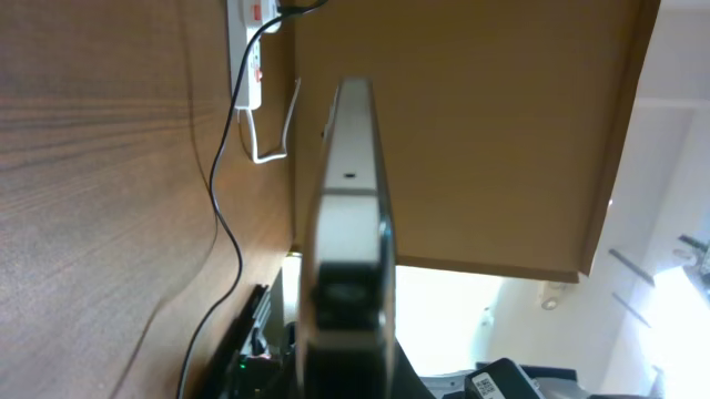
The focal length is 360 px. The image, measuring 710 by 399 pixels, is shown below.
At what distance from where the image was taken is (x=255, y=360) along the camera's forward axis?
497 millimetres

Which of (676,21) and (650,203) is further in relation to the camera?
(650,203)

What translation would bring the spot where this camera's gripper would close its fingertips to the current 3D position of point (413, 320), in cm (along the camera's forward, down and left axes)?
(269.3, 90.2, -44.5)

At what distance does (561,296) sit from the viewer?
2651mm

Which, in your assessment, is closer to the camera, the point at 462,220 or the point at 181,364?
the point at 181,364

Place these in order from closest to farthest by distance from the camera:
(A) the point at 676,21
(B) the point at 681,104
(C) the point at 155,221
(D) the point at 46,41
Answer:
(D) the point at 46,41
(C) the point at 155,221
(A) the point at 676,21
(B) the point at 681,104

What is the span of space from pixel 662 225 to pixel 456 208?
2.263 meters

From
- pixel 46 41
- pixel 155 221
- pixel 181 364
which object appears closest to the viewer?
pixel 46 41

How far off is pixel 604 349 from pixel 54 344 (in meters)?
3.438

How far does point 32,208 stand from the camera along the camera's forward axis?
0.675 ft

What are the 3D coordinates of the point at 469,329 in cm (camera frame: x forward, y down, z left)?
(280.1, 101.1, -88.8)

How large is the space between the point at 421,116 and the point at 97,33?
0.698 meters

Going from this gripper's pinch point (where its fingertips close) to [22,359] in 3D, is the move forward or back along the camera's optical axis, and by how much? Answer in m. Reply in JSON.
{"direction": "forward", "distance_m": 0.110}

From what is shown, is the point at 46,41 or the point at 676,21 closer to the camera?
the point at 46,41

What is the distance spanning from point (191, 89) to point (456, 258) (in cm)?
78.0

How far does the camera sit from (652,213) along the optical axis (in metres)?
2.329

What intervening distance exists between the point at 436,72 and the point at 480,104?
128mm

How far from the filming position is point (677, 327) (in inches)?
81.04

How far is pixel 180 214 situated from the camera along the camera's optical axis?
1.216 ft

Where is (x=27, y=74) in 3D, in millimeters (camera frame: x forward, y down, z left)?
(199, -70, 183)

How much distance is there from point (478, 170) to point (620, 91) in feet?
1.163

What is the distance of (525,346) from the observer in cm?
281.0

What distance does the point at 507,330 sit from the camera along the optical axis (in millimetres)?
2785

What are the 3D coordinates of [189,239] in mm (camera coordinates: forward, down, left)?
(393, 43, 183)

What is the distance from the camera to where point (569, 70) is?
0.804 metres

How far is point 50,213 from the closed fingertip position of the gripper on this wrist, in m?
0.224

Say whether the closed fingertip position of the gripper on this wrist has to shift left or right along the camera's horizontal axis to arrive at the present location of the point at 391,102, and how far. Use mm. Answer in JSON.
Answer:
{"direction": "right", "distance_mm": 84}
